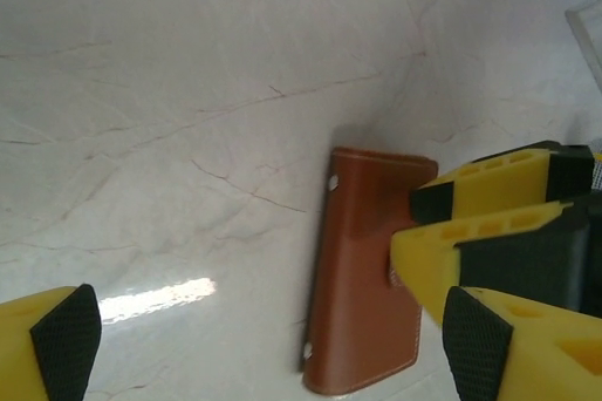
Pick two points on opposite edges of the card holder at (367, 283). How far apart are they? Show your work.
Physical size ≈ 10.7 cm
Edge pixels: (356, 389), (381, 152)
Size in pixels = √((381 - 356)² + (389 - 152)²) = 238 px
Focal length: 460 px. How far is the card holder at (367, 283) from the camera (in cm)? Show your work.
Depth = focal length · physical size / size in pixels = 460 · 10.7 / 238 = 20.7 cm
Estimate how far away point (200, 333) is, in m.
0.169
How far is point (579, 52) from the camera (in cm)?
36.5
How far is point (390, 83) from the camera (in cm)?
22.1
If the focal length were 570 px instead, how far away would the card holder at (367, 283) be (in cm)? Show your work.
Depth = focal length · physical size / size in pixels = 570 · 10.7 / 238 = 25.6 cm
